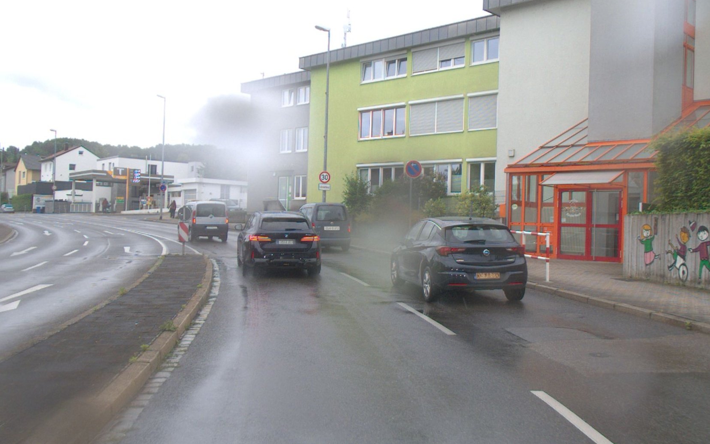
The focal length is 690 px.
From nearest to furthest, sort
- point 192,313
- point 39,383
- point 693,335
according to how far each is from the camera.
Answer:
1. point 39,383
2. point 693,335
3. point 192,313

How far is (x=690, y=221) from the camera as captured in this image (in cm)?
1420

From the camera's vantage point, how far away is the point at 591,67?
23895 mm

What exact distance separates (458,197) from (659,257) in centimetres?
1877

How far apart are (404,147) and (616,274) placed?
23.9m

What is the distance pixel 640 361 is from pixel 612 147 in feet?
55.0

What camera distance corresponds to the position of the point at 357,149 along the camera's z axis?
137 ft

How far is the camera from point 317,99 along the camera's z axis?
44.3 m

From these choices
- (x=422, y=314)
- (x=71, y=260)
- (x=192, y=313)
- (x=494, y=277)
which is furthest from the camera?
(x=71, y=260)

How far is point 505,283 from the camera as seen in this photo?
1150 cm

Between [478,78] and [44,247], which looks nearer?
[44,247]

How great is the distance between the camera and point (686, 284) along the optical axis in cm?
1391

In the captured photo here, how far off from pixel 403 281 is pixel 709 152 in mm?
6986

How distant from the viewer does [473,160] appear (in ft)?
118

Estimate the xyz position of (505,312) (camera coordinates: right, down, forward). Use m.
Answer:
(2.41, 1.39, 11.15)

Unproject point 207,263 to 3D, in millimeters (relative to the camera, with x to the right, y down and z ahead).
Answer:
(-3798, 1015, 17929)

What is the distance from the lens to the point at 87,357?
259 inches

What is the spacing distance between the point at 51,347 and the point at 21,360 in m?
0.62

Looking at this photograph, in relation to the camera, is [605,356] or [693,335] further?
[693,335]

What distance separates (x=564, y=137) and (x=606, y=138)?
2.21 metres

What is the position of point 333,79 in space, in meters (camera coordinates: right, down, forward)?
(-1.35, -8.50, 43.30)

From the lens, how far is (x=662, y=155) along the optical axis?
16059mm

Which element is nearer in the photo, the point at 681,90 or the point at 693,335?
the point at 693,335
